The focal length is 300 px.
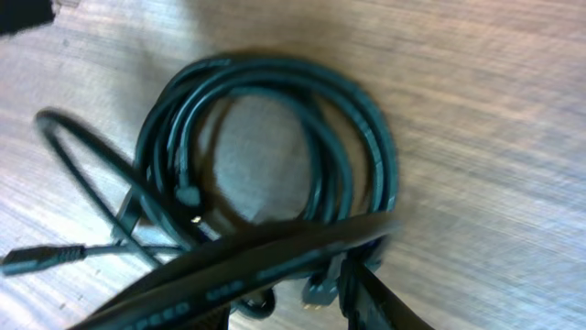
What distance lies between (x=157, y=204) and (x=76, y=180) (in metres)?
0.09

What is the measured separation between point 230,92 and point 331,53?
51mm

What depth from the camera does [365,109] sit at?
0.13m

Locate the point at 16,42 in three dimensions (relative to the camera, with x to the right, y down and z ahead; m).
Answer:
(-0.179, -0.080, 0.193)

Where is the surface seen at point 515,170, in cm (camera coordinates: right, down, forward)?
(8.9, 0.2, 11.7)

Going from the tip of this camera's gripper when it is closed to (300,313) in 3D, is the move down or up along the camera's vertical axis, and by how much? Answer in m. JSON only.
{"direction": "down", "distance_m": 0.048}

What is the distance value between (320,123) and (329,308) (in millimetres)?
100

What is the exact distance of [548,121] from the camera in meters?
0.11

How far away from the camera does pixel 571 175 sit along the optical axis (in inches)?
4.37

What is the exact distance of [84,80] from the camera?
18.0 cm

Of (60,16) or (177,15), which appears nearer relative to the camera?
(177,15)

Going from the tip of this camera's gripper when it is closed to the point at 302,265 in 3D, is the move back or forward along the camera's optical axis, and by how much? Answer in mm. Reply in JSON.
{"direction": "back", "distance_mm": 25}

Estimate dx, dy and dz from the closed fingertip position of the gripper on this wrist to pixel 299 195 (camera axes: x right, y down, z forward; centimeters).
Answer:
(0.5, -1.9, 5.5)

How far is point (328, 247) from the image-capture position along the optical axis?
0.07m

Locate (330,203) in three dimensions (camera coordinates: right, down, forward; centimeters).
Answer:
(1.8, 1.8, 13.7)

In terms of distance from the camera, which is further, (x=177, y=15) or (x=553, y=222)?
(x=177, y=15)

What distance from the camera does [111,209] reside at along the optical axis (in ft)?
0.65

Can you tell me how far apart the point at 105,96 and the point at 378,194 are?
166 millimetres

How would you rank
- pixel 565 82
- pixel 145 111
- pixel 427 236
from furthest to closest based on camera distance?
pixel 145 111, pixel 427 236, pixel 565 82

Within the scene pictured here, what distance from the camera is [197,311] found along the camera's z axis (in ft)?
0.19

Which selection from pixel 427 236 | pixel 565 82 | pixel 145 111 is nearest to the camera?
pixel 565 82

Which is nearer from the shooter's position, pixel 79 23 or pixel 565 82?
pixel 565 82

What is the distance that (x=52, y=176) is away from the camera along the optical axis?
0.21m

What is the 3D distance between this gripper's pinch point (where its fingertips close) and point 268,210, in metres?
0.07

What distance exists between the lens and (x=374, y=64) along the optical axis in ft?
0.41

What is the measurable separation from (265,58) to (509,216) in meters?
0.12

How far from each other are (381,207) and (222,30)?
11.3 centimetres
